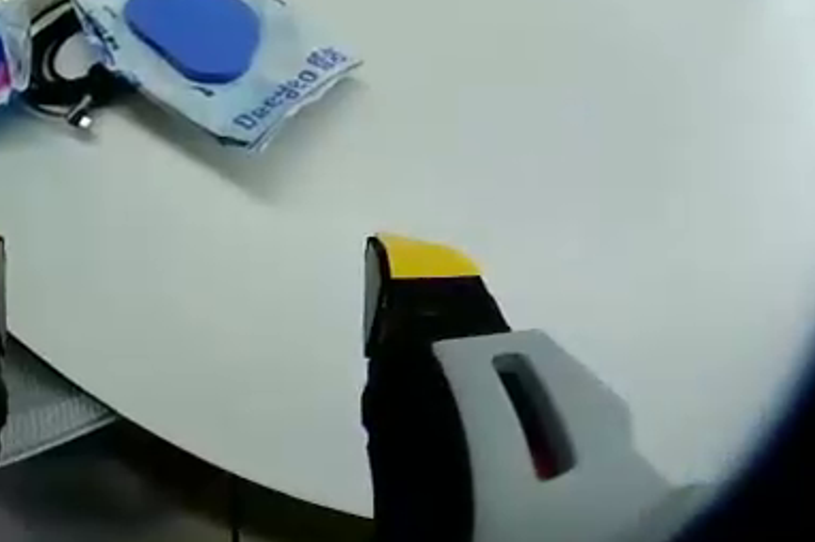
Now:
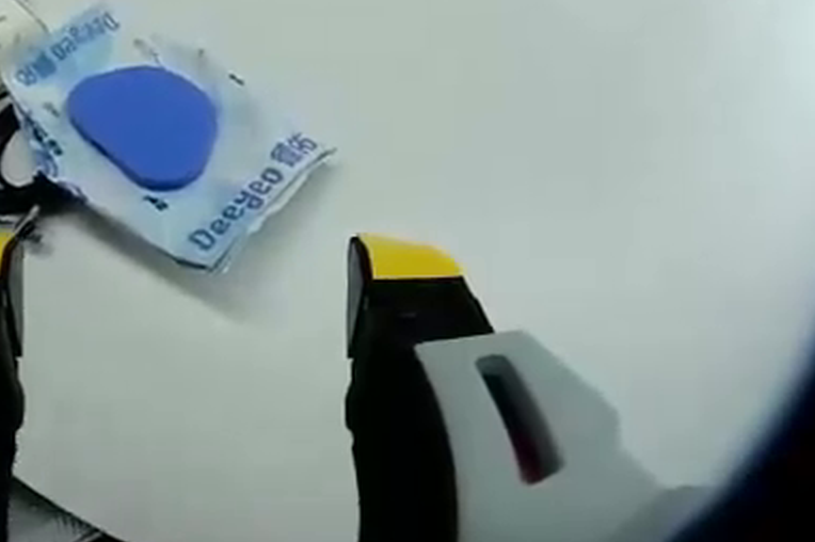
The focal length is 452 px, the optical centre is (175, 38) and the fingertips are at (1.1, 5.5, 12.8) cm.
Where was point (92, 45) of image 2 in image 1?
out of view
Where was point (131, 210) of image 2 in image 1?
[180, 96]
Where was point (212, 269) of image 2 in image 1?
[252, 146]
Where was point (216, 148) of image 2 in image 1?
[258, 52]
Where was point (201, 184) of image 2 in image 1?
[245, 79]
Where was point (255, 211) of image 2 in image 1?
[292, 101]
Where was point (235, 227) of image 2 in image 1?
[274, 113]
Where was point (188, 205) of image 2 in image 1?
[233, 95]
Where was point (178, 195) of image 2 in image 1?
[223, 87]
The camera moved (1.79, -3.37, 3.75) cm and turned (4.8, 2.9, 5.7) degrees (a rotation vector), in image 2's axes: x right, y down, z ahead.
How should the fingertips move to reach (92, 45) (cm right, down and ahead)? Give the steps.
Same point in image 1: out of view, so can't triangulate
Depth by eye ≈ 33.2 cm
Right of the camera = (x - centre x) * depth / focal length = (92 - 175) * 33.2 / 452 = -6.1 cm
Down from the camera = (y - centre y) * depth / focal length = (45 - 38) * 33.2 / 452 = 0.5 cm
Offset = (right, down, depth) - fingertips = (-6.1, 0.5, 33.2) - (1.1, 5.5, 12.8) = (-7.2, -5.0, 20.4) cm
Would the fingertips close on that exact spot? no
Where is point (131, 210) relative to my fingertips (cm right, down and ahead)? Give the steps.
Same point in image 1: (180, 96)
Lens distortion: too large to triangulate
Depth by eye ≈ 22.3 cm
Right of the camera ≈ -2.3 cm
Down from the camera ≈ 9.0 cm
Offset = (right, down, depth) - fingertips = (-2.3, 9.0, 22.3) - (1.1, 5.5, 12.8) = (-3.4, 3.5, 9.5) cm
Would the fingertips close on that exact spot? no
